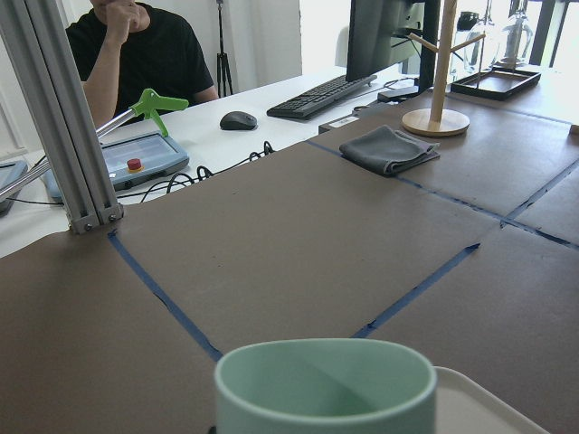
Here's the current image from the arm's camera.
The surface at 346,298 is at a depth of 17.3 in.
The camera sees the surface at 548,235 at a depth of 20.1 in.
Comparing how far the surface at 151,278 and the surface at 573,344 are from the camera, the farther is the surface at 151,278.
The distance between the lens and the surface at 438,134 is 30.8 in.
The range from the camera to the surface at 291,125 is 45.6 in.
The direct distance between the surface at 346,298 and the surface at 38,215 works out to 27.3 in.
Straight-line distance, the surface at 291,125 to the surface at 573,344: 35.6 in.
